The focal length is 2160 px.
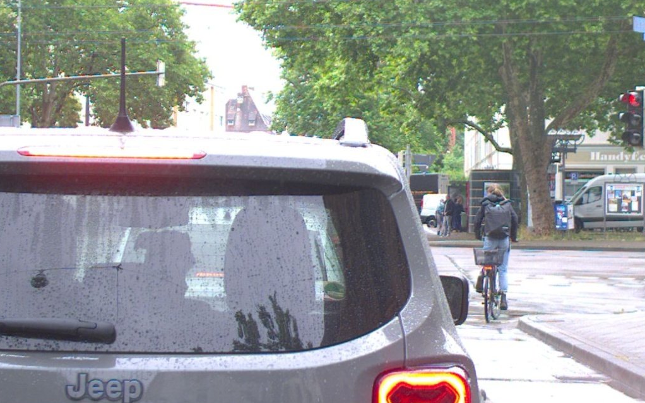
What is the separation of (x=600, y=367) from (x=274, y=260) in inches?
647

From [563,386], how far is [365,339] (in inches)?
552

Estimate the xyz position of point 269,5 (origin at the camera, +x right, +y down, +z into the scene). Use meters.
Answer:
(-1.88, -6.87, 76.58)

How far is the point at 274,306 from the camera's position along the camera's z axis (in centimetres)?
456

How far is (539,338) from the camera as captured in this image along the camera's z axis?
78.5 ft

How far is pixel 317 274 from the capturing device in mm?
4463

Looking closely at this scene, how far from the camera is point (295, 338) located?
435cm

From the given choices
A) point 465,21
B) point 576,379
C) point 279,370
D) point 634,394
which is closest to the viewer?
point 279,370

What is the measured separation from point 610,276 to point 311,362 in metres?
36.1

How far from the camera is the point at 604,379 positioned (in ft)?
62.7

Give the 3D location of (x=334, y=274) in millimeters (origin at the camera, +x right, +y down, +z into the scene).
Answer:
(26, 151, 4476)

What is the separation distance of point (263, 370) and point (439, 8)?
6690cm

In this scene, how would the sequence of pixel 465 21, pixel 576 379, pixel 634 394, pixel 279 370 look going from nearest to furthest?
pixel 279 370
pixel 634 394
pixel 576 379
pixel 465 21

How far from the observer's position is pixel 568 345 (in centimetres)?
2318

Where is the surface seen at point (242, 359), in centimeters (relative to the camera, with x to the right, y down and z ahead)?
(-16, 32, 439)

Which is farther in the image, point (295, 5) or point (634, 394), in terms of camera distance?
point (295, 5)

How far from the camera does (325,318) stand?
441 cm

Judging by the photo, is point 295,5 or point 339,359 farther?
point 295,5

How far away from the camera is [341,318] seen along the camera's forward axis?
4.43m

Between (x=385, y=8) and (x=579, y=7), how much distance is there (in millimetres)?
6375

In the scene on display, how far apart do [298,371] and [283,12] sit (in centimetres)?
7051

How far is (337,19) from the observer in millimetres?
74513
